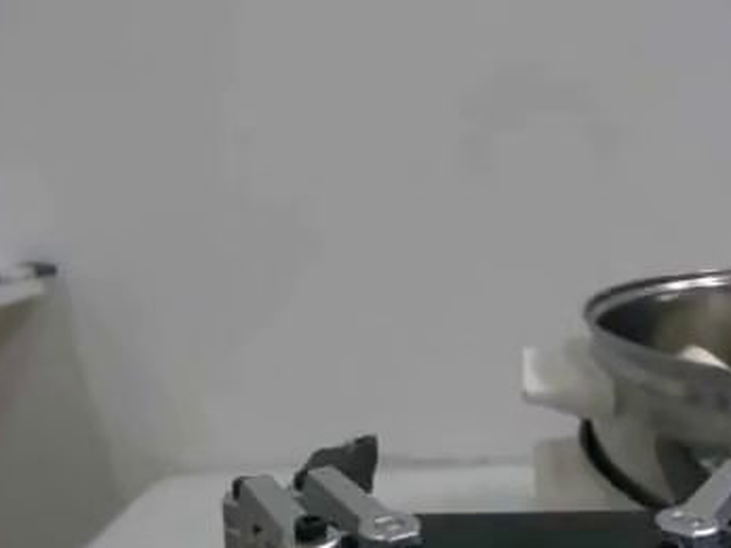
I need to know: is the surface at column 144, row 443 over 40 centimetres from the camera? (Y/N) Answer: Y
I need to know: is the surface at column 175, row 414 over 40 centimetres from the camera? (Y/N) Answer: Y
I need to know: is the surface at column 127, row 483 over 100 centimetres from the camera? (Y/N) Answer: N
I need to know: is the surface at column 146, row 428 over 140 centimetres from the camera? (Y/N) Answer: N
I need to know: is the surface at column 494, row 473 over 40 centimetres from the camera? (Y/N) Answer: Y
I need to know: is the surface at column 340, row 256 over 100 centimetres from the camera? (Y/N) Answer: N
